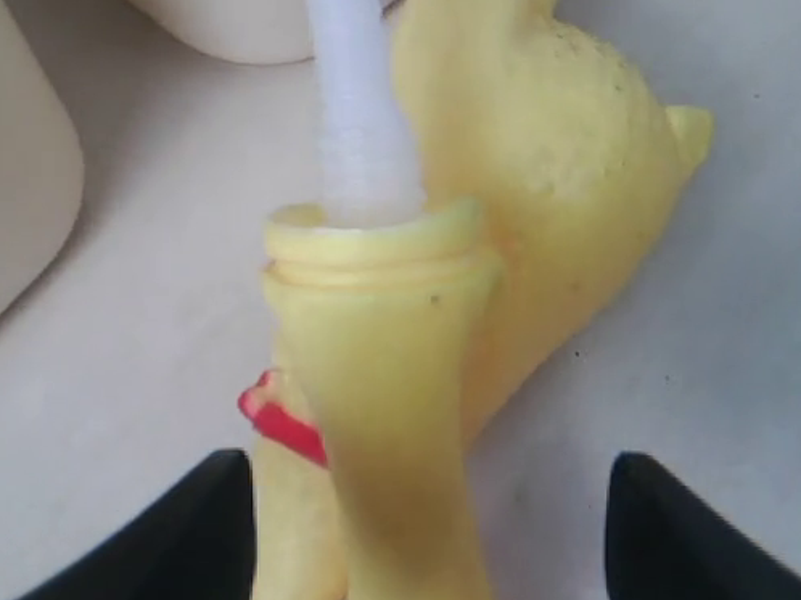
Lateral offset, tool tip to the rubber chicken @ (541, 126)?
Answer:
right 0.022 m
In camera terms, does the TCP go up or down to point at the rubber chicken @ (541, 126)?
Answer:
up
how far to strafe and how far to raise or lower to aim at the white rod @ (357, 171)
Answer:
left 0.013 m; up 0.046 m
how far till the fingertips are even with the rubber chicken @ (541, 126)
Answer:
roughly 0.067 m
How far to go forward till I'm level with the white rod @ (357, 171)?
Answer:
roughly 0.027 m
